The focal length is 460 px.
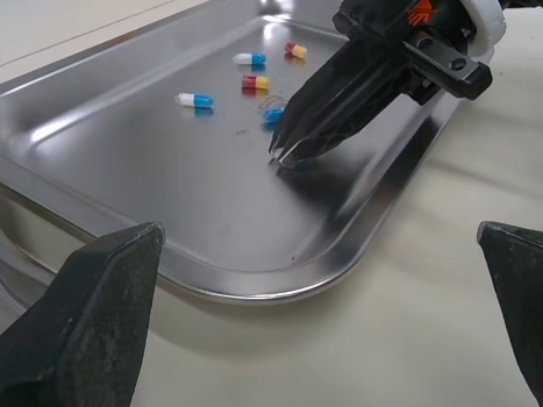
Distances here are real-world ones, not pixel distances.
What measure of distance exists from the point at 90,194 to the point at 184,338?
8.9 centimetres

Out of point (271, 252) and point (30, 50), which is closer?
point (271, 252)

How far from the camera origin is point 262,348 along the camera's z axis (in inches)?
5.64

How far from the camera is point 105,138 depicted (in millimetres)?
241

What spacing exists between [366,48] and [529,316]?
148 mm

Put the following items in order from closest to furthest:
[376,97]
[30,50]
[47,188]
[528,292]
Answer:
[528,292] → [47,188] → [376,97] → [30,50]

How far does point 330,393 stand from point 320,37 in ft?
1.009

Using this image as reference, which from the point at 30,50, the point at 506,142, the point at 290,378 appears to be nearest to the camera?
the point at 290,378

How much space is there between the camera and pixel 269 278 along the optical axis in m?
0.139

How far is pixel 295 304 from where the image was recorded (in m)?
0.158

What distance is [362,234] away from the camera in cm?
15.9

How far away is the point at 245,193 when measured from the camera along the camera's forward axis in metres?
0.208

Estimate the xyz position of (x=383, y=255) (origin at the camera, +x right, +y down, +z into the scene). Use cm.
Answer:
(4.4, 2.0, 17.9)

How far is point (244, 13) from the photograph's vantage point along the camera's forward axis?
376 millimetres

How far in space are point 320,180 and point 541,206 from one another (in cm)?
10.3

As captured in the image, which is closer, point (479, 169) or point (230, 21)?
point (479, 169)

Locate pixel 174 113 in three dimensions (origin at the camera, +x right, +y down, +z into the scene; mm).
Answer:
(-56, -52, 267)

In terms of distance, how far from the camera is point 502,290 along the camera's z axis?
0.092 meters

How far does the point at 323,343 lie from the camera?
14.6cm

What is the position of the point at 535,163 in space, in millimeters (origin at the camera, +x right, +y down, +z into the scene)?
(138, -21, 235)

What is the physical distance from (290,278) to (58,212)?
0.087 metres

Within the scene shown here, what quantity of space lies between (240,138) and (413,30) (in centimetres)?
10.2

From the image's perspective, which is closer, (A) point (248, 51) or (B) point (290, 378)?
(B) point (290, 378)
